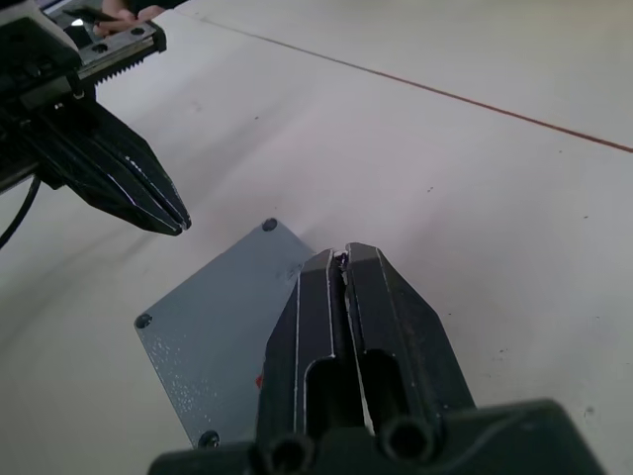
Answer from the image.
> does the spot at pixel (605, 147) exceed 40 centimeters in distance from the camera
No
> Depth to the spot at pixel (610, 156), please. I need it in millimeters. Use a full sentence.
Measured from the camera, the spot at pixel (610, 156) is 213 millimeters away.
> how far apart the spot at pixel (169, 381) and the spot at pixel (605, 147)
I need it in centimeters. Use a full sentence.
The actual distance between the spot at pixel (169, 381) and the spot at pixel (605, 147) is close to 25.0 centimeters.
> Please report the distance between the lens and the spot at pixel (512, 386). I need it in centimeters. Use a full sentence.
The distance between the lens and the spot at pixel (512, 386) is 14.2 centimeters.
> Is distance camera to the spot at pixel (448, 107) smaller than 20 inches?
Yes
